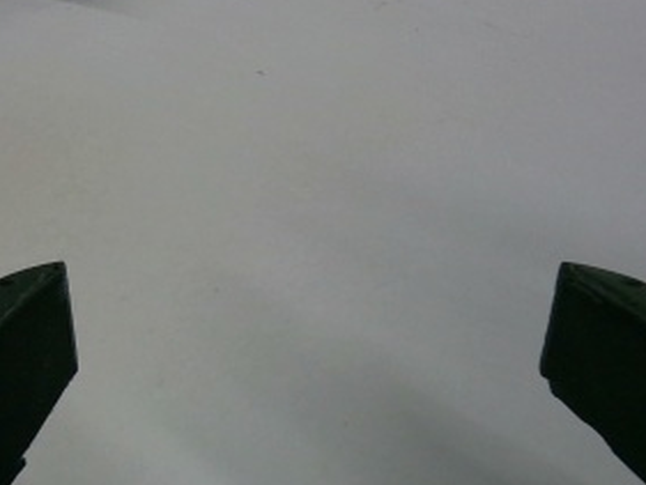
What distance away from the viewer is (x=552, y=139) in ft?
0.659

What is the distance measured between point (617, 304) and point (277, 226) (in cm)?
12.0

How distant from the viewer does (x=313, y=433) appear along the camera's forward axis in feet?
0.447

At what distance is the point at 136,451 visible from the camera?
0.439ft

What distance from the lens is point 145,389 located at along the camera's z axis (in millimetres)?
145

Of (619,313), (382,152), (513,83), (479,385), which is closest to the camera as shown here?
(619,313)

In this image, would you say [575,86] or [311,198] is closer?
[311,198]

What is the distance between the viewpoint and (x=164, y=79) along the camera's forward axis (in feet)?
0.801

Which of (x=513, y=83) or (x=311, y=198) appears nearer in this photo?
(x=311, y=198)

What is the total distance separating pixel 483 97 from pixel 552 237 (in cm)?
7.5

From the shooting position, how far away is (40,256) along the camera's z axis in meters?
0.179

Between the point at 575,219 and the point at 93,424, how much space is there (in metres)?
0.167

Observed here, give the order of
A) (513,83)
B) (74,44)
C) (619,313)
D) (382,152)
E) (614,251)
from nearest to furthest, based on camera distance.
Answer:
(619,313) < (614,251) < (382,152) < (513,83) < (74,44)

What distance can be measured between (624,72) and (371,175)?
11.7 centimetres

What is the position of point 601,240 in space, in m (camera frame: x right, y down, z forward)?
(0.088, -0.001, 0.171)

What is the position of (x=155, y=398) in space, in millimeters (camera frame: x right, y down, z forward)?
(-50, 47, 143)

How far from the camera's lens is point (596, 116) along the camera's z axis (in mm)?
207

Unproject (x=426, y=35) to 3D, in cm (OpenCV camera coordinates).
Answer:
(4.9, -10.0, 24.9)

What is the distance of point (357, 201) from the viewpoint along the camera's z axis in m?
0.187

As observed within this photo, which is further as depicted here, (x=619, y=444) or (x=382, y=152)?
(x=382, y=152)

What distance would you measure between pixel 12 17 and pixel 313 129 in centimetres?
23.6

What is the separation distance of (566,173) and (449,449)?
0.110 metres

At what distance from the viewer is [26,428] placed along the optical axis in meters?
0.071
